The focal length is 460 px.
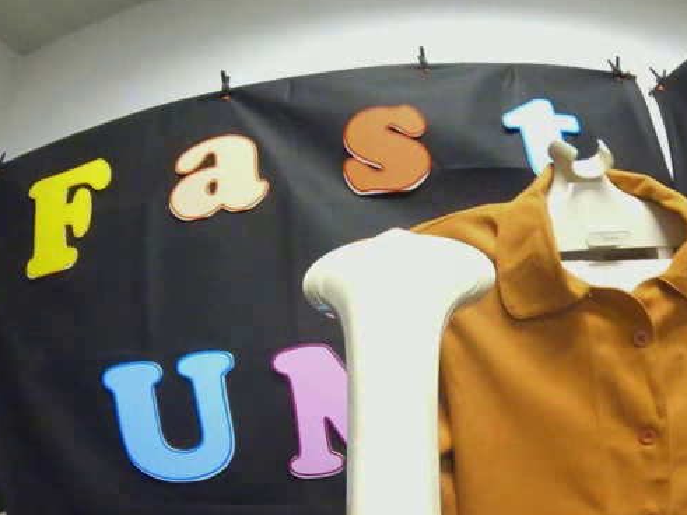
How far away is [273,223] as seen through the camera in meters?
0.987

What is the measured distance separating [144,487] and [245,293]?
55.1 centimetres

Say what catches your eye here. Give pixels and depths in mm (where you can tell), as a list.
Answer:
- orange button-up shirt (640, 448): 306 mm
- white hanger (599, 203)

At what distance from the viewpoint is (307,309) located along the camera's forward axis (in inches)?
36.64

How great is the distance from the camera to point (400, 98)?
105.9cm

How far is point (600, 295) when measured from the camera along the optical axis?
350mm

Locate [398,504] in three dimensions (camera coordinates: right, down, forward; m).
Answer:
(0.014, 0.079, 0.110)

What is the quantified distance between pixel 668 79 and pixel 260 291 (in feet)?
4.222

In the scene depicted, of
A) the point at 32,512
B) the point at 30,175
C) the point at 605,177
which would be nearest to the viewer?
the point at 605,177

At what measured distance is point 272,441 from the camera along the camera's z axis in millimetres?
855

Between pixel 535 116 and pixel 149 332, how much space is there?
1.066 metres

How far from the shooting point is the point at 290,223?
0.985 metres

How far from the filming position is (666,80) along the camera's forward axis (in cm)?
99.6

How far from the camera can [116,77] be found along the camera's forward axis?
1.184 meters

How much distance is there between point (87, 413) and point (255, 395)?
1.377ft

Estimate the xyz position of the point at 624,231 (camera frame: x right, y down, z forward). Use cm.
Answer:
(26.7, -4.3, 38.6)

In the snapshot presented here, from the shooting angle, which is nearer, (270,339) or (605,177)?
(605,177)

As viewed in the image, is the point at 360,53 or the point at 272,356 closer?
the point at 272,356
